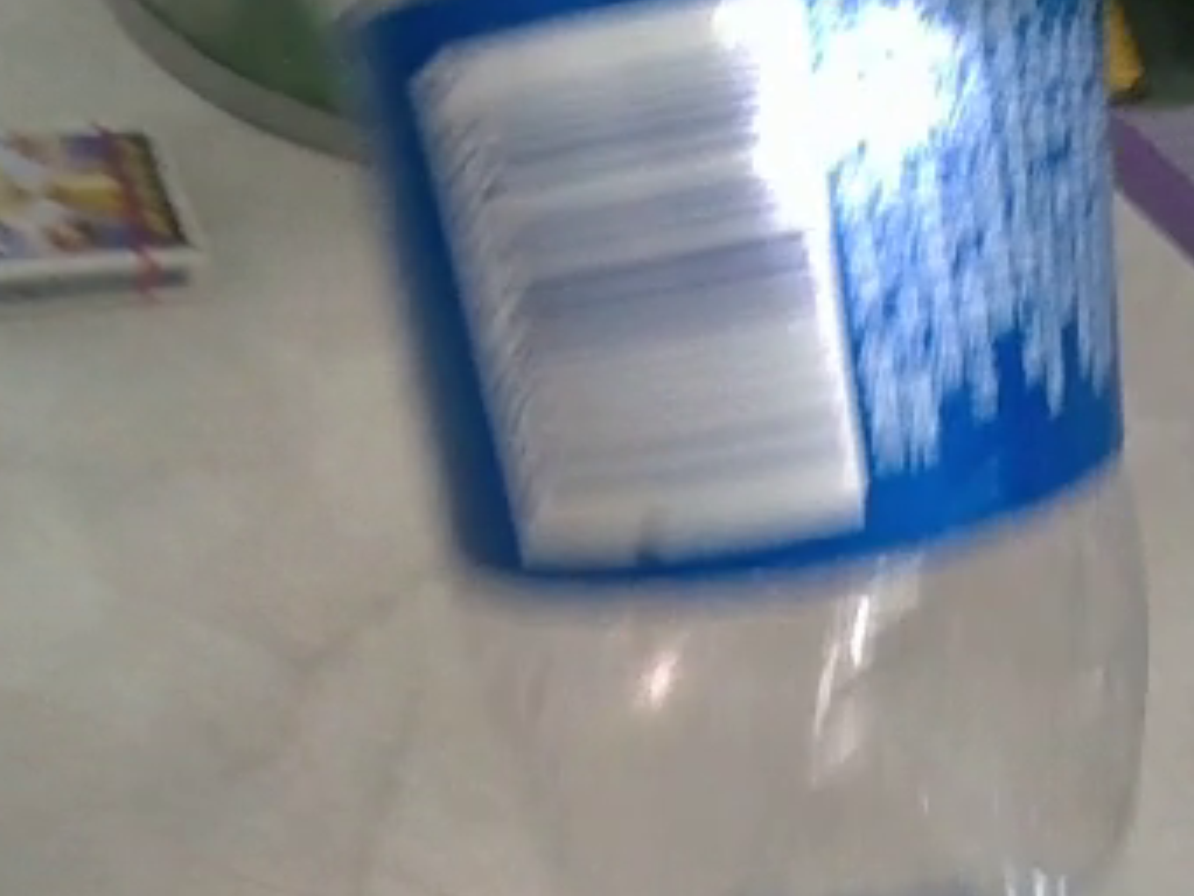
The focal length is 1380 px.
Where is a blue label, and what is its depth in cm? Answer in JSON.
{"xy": [751, 194], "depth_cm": 8.5}
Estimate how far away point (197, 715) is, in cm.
35.5
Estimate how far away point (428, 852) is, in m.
0.35
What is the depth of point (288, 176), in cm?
47.0
